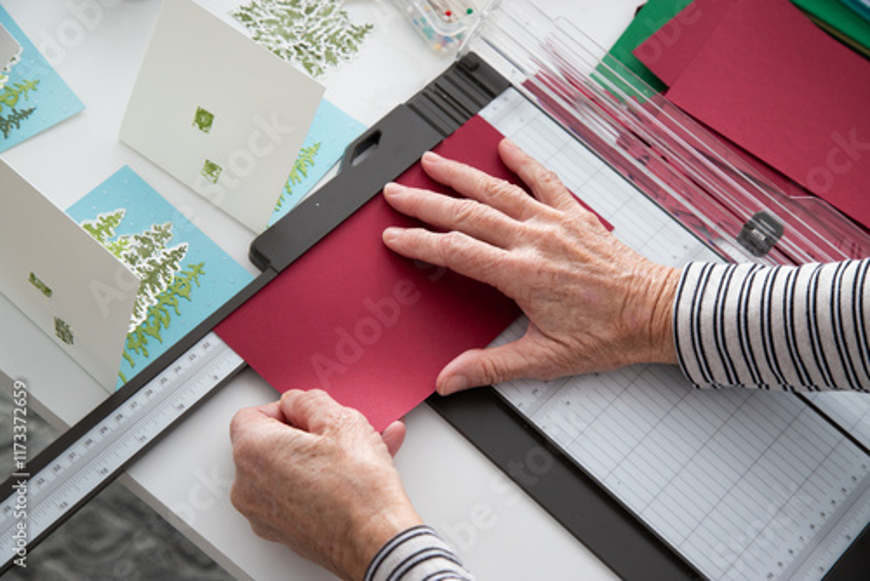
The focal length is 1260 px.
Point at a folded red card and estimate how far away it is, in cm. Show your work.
Pixel: (373, 305)
Endpoints: (272, 385), (515, 180)
Apparent span = √((515 − 272)² + (385 − 180)²) = 318 px
Real span ≈ 18.0 cm
Depth = focal length × real span ÷ apparent span = 1260 × 18.0 ÷ 318 = 71.3 cm
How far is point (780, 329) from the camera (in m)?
0.69
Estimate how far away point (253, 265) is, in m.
0.73
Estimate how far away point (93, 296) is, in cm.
65.2
